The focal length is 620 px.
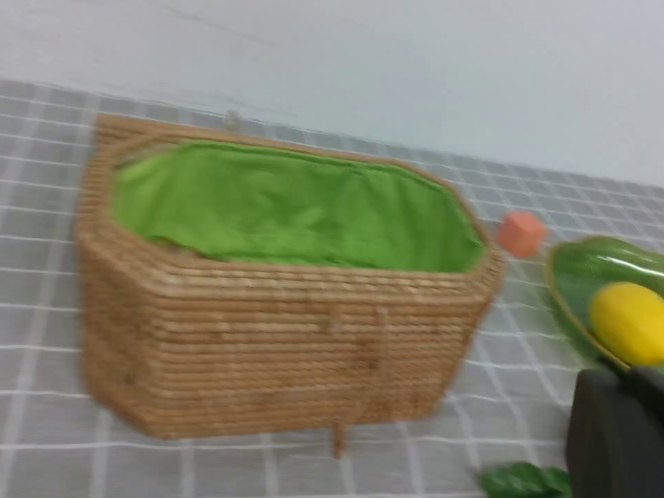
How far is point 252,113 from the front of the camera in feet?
2.448

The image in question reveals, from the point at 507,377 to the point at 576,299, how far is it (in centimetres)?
16.3

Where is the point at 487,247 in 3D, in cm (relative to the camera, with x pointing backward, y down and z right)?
(-42.4, -0.1, 10.7)

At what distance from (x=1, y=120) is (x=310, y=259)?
0.366m

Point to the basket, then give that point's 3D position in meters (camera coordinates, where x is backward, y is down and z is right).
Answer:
(286, 332), at (-0.371, 0.049, -0.027)

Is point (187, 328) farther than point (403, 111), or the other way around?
point (403, 111)

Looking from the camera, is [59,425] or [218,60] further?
[218,60]

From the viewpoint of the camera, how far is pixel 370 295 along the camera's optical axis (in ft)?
1.218

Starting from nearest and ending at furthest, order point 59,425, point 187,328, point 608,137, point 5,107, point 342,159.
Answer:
point 187,328
point 59,425
point 342,159
point 5,107
point 608,137

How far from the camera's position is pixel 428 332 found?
39.8cm

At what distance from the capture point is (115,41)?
678 millimetres

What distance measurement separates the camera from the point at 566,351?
0.577 metres

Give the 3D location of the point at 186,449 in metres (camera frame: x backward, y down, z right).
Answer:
(-0.393, 0.124, -0.090)

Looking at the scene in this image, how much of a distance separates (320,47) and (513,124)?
277mm

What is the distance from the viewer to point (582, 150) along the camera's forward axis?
854 millimetres

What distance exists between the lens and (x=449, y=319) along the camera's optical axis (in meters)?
0.396

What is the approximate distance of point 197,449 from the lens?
39.5cm

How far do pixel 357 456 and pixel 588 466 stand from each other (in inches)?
13.21
